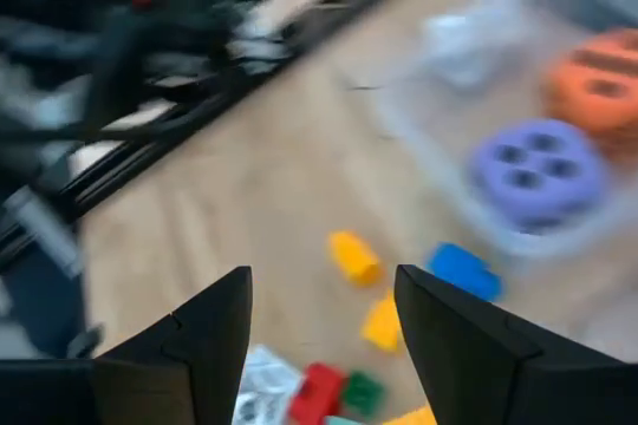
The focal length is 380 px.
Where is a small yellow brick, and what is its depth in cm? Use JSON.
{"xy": [356, 259], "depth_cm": 38.3}
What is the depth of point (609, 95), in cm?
29.4
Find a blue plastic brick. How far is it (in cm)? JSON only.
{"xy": [457, 267], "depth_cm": 34.1}
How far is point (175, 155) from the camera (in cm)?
62.3
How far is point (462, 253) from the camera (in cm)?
34.3
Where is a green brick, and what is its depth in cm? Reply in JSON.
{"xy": [363, 393], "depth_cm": 34.2}
